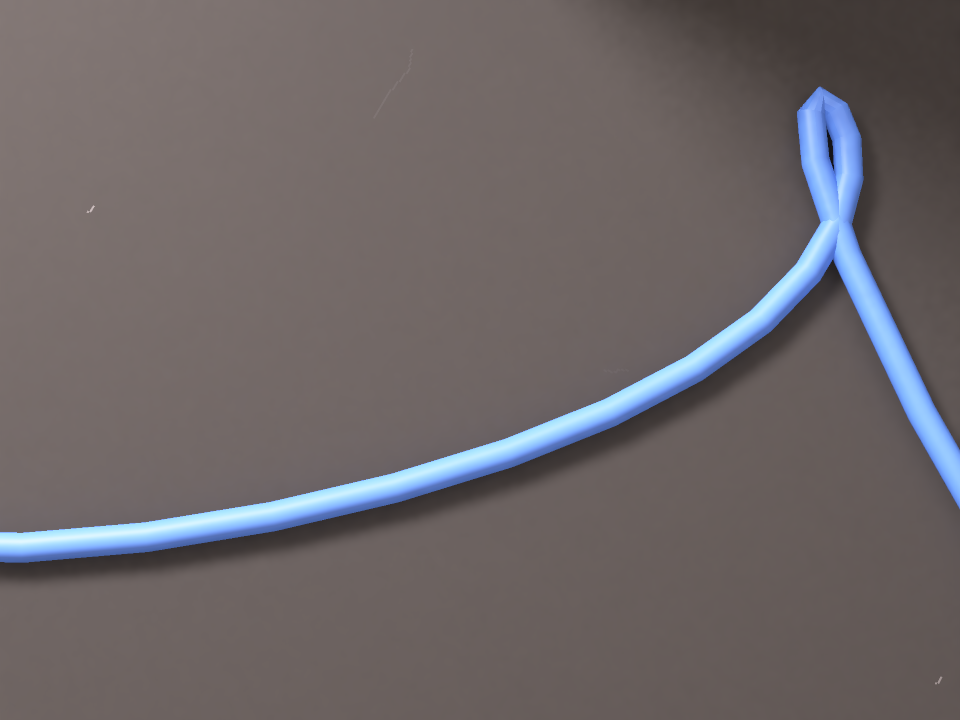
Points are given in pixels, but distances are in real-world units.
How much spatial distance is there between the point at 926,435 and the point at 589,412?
0.207ft

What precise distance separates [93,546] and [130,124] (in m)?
0.081

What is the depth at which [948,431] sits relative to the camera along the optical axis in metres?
0.445

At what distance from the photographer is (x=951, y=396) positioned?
0.451 metres

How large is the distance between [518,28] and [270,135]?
0.052 m

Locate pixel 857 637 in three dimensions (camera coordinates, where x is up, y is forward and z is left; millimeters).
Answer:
(-51, 440, -70)

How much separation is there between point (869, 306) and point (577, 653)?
85 mm

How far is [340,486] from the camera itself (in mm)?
435

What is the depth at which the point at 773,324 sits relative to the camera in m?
0.447

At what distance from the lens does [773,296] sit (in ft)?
1.468

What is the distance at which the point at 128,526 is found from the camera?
0.431m

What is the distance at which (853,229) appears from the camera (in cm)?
45.2

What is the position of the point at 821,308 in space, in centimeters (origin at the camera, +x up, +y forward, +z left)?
(1.0, 45.3, -6.5)

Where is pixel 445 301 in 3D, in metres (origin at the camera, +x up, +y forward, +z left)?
(0.011, 0.448, 0.006)

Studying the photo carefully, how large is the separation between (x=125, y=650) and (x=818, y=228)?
0.496 ft

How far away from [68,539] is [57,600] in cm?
1.2

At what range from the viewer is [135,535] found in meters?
0.430

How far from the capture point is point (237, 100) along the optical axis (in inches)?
17.85
